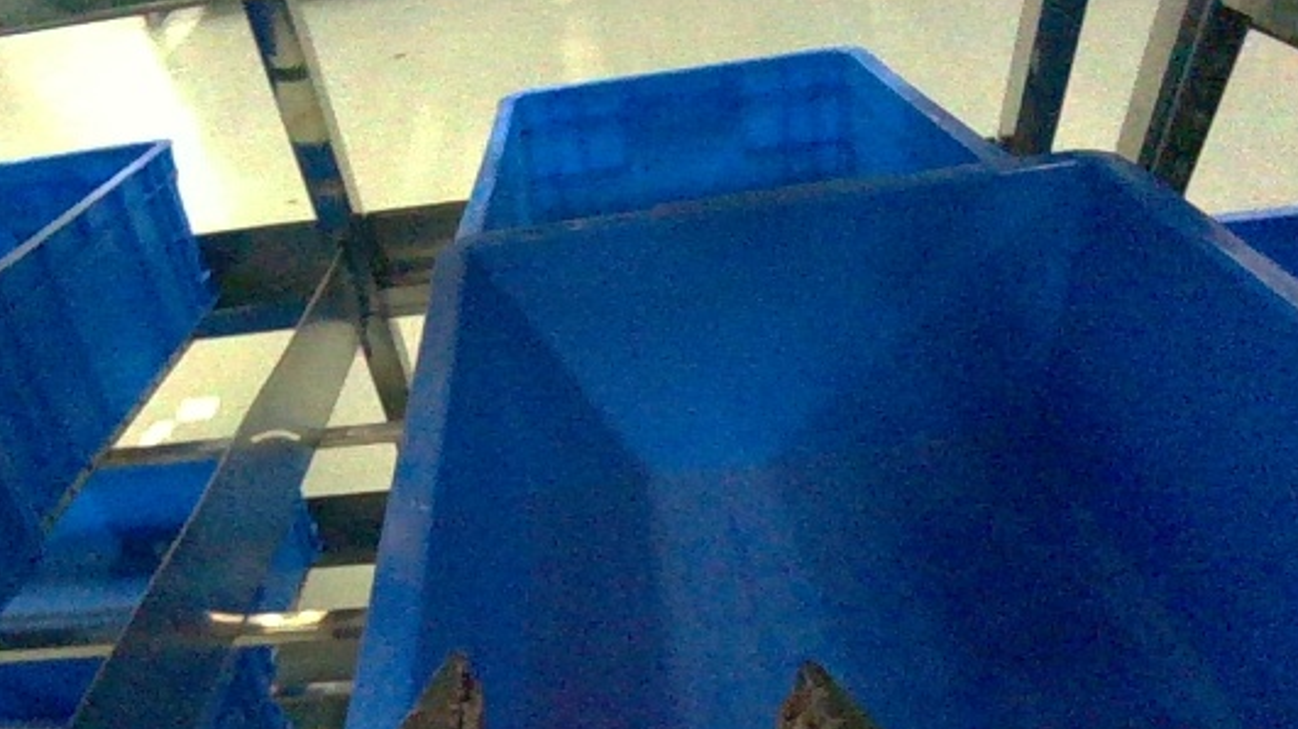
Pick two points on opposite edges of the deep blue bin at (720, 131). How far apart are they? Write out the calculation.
Actual size ≈ 32.8 cm
Endpoints: (483, 163), (934, 104)
Apparent size = √((934 − 483)² + (163 − 104)²) = 455 px
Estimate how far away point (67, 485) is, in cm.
71.9
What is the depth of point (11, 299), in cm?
66.0
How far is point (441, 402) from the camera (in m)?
0.398
